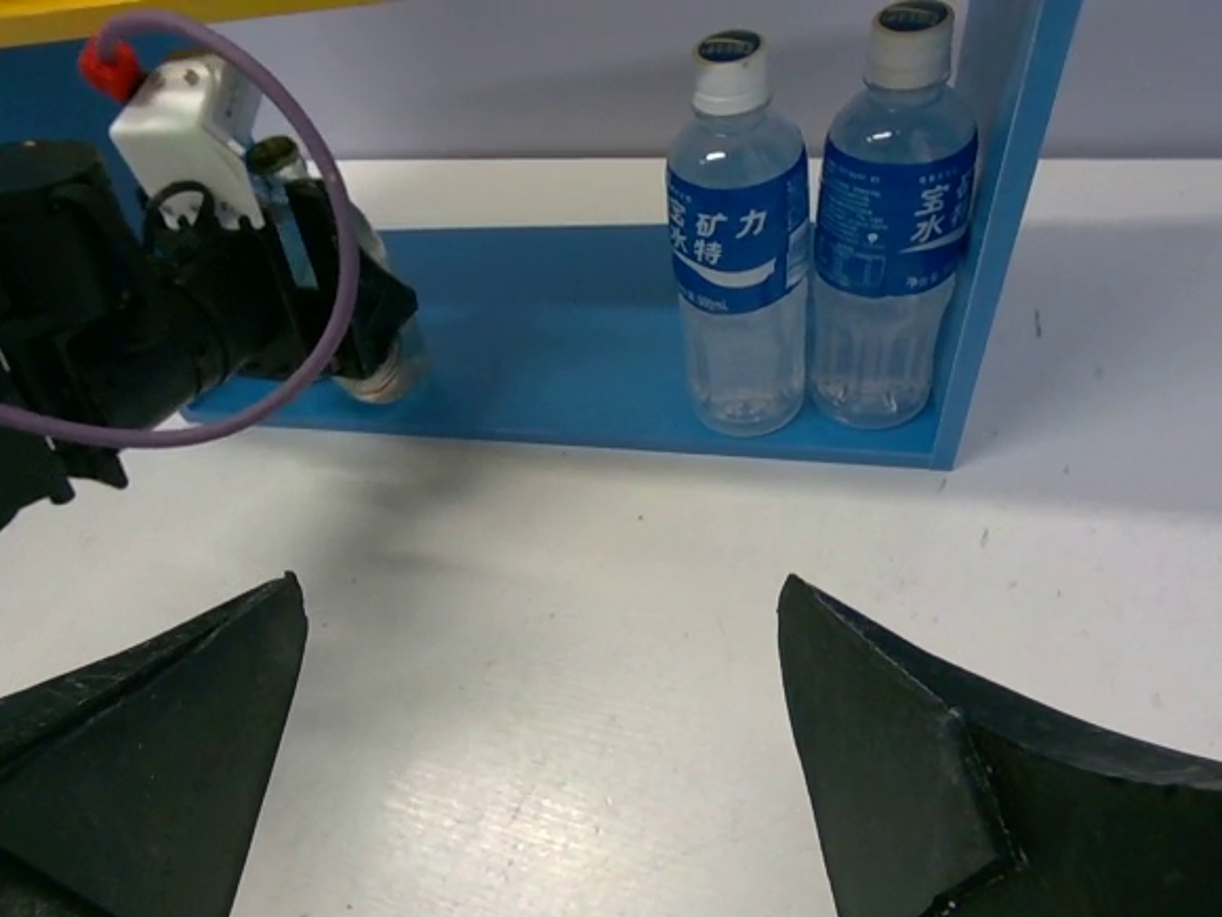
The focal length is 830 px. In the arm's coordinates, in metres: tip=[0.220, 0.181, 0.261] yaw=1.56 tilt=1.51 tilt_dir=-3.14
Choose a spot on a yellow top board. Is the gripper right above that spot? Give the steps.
Yellow top board: at (13, 30)
Going straight down, the gripper lands at: (693, 892)
Gap right in the image ≈ -0.239 m
Gap up in the image ≈ 0.302 m
Image right, in the arm's axes = (cos(yaw), sin(yaw)) = (cos(1.56), sin(1.56)) = (0.011, 1.000)
Image up, in the arm's axes = (-sin(yaw), cos(yaw)) = (-1.000, 0.011)
Move = gap right × image right + gap up × image up = -0.239 × (0.011, 1.000) + 0.302 × (-1.000, 0.011) = (-0.305, -0.236) m
New position = tip + move = (0.220, 0.181) + (-0.305, -0.236) = (-0.085, -0.055) m
Length of the move = √((-0.305)² + (-0.236)²) = 0.386 m
Lined up (within 0.02 m)? 0.386 ≥ 0.02, so no
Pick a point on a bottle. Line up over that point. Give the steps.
Bottle: at (897, 179)
Going straight down, the gripper lands at: (693, 892)
Gap right in the image ≈ 0.122 m
Gap up in the image ≈ 0.229 m
Image right, in the arm's axes = (cos(yaw), sin(yaw)) = (cos(1.56), sin(1.56)) = (0.011, 1.000)
Image up, in the arm's axes = (-sin(yaw), cos(yaw)) = (-1.000, 0.011)
Move = gap right × image right + gap up × image up = 0.122 × (0.011, 1.000) + 0.229 × (-1.000, 0.011) = (-0.228, 0.125) m
New position = tip + move = (0.220, 0.181) + (-0.228, 0.125) = (-0.008, 0.306) m
Length of the move = √((-0.228)² + 0.125²) = 0.260 m
Already lined up (within 0.02 m)? 0.260 ≥ 0.02, so no
